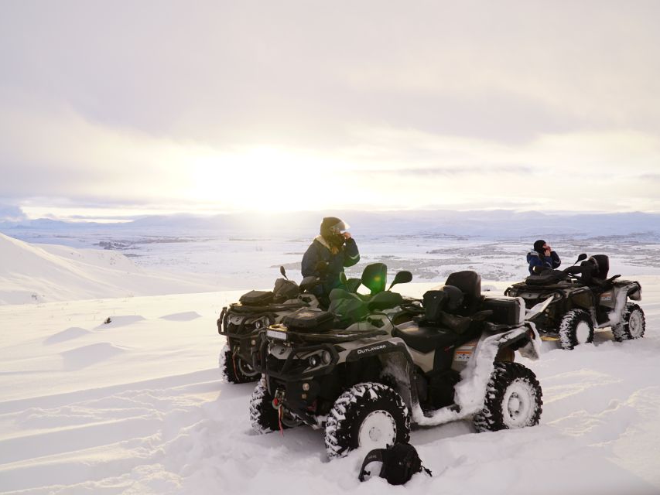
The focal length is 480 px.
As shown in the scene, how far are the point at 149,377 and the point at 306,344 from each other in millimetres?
3614

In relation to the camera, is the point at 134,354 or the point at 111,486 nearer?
the point at 111,486

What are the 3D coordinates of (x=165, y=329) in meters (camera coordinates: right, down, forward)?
(-3.52, 1.77, 10.33)

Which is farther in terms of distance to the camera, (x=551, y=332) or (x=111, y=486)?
(x=551, y=332)

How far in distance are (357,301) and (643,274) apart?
1032 inches

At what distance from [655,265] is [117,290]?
32.7m

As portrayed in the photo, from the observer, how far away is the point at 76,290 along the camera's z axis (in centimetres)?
2590

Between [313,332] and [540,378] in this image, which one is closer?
[313,332]

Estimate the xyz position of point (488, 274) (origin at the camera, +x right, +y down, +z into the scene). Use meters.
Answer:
(8.62, 1.50, 26.52)

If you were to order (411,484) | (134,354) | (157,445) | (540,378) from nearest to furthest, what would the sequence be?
(411,484)
(157,445)
(540,378)
(134,354)

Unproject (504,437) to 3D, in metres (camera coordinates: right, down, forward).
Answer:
(1.57, 1.71, 4.40)

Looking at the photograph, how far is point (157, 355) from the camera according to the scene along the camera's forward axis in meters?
8.04

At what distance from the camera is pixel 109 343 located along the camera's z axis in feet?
27.7

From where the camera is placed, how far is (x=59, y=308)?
13.9 meters

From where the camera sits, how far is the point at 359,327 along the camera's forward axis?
4448mm

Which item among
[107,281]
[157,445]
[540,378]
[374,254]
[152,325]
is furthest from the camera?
[374,254]

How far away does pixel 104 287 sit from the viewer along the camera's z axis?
27899mm

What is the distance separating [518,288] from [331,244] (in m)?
4.14

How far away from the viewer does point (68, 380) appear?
21.5 ft

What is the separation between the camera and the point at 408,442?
426 cm

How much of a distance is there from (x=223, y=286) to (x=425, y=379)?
26.6 metres

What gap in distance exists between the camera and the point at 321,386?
164 inches

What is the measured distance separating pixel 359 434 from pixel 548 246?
7888 millimetres
